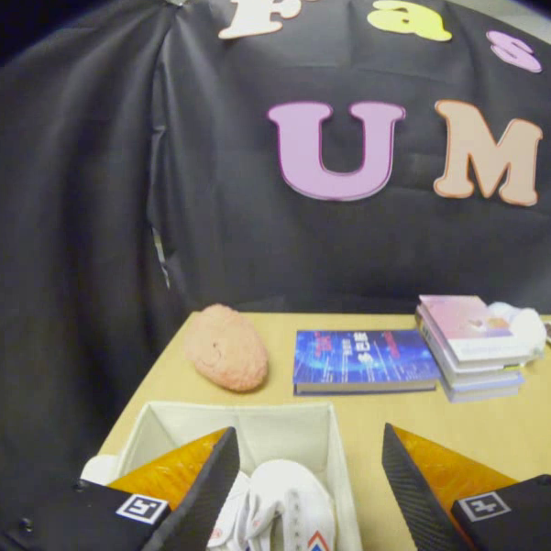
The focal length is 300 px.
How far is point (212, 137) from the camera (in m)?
0.583
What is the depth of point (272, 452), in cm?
30.2
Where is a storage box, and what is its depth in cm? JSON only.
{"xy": [281, 431], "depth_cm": 28.5}
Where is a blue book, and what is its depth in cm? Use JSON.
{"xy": [380, 360], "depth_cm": 52.2}
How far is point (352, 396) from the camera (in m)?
0.493
